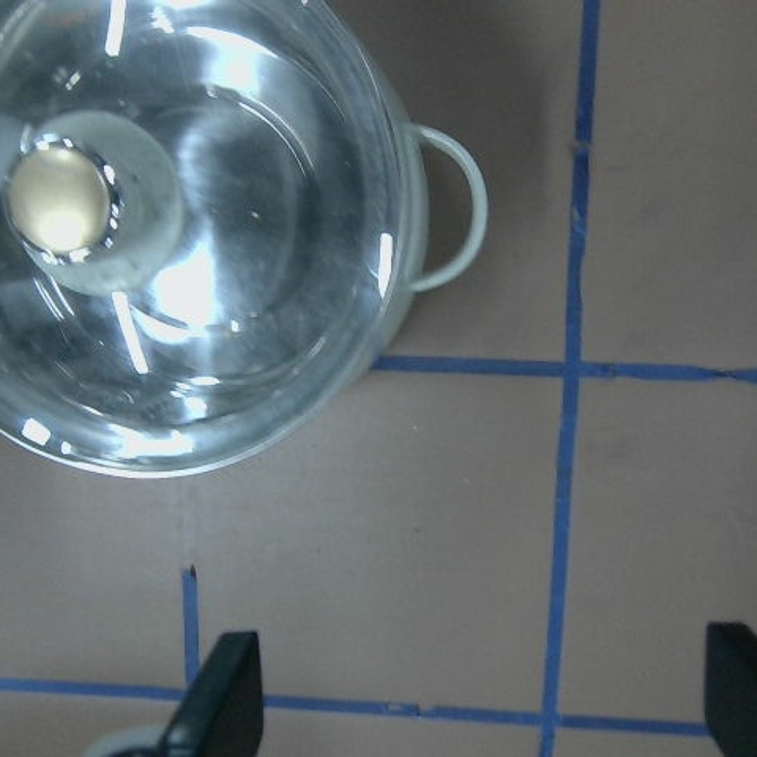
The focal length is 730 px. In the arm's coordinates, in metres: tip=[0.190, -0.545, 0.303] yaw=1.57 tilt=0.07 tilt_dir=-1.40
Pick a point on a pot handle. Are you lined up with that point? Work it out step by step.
Pot handle: pixel (426, 134)
Where the gripper would land: (478, 419)
Error right in the image ≈ -0.021 m
Error up in the image ≈ 0.150 m
Image right, in the arm's axes = (cos(yaw), sin(yaw)) = (cos(1.57), sin(1.57)) = (0.001, 1.000)
Image up, in the arm's axes = (-sin(yaw), cos(yaw)) = (-1.000, 0.001)
Move = error right × image right + error up × image up = -0.021 × (0.001, 1.000) + 0.150 × (-1.000, 0.001) = (-0.150, -0.021) m
New position = tip + move = (0.190, -0.545) + (-0.150, -0.021) = (0.040, -0.566) m
Distance to move = √((-0.150)² + (-0.021)²) = 0.151 m
Lined up (within 0.02 m)? 0.151 ≥ 0.02, so no
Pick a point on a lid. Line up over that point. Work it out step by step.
Lid: pixel (160, 193)
Where the gripper would land: (478, 419)
Error right in the image ≈ -0.122 m
Error up in the image ≈ 0.119 m
Image right, in the arm's axes = (cos(yaw), sin(yaw)) = (cos(1.57), sin(1.57)) = (0.001, 1.000)
Image up, in the arm's axes = (-sin(yaw), cos(yaw)) = (-1.000, 0.001)
Move = error right × image right + error up × image up = -0.122 × (0.001, 1.000) + 0.119 × (-1.000, 0.001) = (-0.119, -0.122) m
New position = tip + move = (0.190, -0.545) + (-0.119, -0.122) = (0.071, -0.667) m
Distance to move = √((-0.119)² + (-0.122)²) = 0.170 m
Lined up before the move (within 0.02 m)? 0.170 ≥ 0.02, so no
